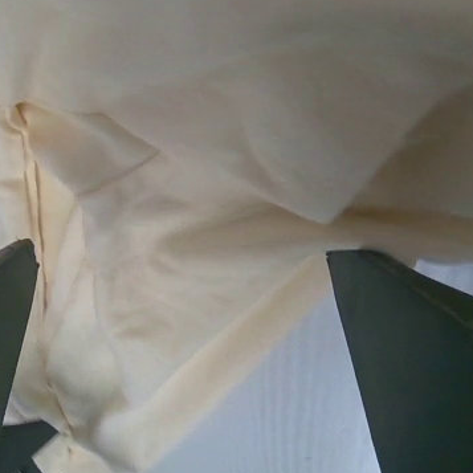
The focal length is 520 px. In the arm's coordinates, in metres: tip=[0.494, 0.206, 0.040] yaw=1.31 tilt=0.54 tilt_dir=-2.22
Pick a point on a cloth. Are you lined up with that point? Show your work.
Cloth: pixel (225, 129)
Going straight down, the gripper lands at: (204, 221)
Offset right in the image ~ 0.005 m
Offset up in the image ~ 0.033 m
Image right, in the arm's axes = (cos(yaw), sin(yaw)) = (cos(1.31), sin(1.31)) = (0.258, 0.966)
Image up, in the arm's axes = (-sin(yaw), cos(yaw)) = (-0.966, 0.258)
Move = offset right * image right + offset up * image up = 0.005 * (0.258, 0.966) + 0.033 * (-0.966, 0.258) = (-0.031, 0.013) m
Goal = tip + move = (0.494, 0.206) + (-0.031, 0.013) = (0.463, 0.219) m
Distance to move = sqrt((-0.031)**2 + 0.013**2) = 0.034 m
Lined up (within 0.02 m)? 0.034 >= 0.02, so no
